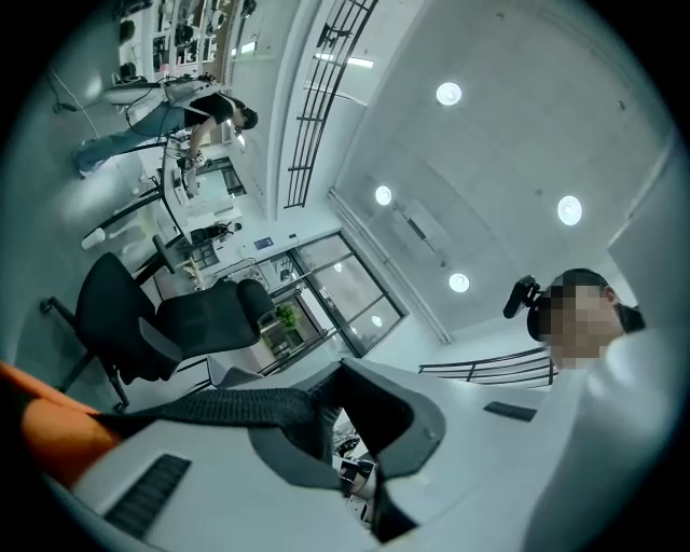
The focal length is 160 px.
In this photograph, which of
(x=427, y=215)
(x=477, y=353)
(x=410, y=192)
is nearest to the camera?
(x=477, y=353)

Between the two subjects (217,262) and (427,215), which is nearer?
(217,262)

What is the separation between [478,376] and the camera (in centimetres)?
217.3

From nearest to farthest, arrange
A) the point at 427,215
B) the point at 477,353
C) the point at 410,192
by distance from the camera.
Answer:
the point at 477,353 < the point at 427,215 < the point at 410,192

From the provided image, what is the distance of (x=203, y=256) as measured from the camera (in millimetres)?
2981

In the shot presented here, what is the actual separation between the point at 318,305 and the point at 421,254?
10.011 ft

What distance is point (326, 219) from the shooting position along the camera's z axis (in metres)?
4.92

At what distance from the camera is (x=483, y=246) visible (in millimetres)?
3376

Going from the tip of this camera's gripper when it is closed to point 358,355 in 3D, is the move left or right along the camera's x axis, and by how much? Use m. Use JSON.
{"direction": "right", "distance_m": 0.333}

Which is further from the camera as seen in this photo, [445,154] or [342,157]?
[342,157]

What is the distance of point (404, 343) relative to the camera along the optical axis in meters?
3.96

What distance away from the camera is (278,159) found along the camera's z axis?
2.81m

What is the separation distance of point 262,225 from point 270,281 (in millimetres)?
1572

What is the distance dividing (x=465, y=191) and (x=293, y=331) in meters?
5.48

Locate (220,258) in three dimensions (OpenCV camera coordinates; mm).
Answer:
(-2882, -410, 3241)

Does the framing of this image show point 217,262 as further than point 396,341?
No

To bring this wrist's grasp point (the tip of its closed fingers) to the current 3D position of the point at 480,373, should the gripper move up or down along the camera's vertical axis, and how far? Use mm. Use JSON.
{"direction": "down", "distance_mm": 1748}

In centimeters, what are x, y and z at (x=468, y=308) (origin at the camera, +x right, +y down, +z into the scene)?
(356.2, 95.5, 398.2)

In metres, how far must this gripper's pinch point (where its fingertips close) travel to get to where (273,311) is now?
0.88

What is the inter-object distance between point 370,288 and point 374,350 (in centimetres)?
182.4

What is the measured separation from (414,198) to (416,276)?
2.36 metres

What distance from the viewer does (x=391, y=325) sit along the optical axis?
4489 mm

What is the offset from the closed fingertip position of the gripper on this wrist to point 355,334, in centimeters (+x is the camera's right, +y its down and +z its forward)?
(25.7, 141.9, 380.2)

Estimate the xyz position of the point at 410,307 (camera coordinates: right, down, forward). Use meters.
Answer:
(1.903, 0.931, 4.485)

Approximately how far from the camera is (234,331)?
2.410 ft

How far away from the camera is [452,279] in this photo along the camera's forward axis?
3.60 meters

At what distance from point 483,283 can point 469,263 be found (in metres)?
0.66
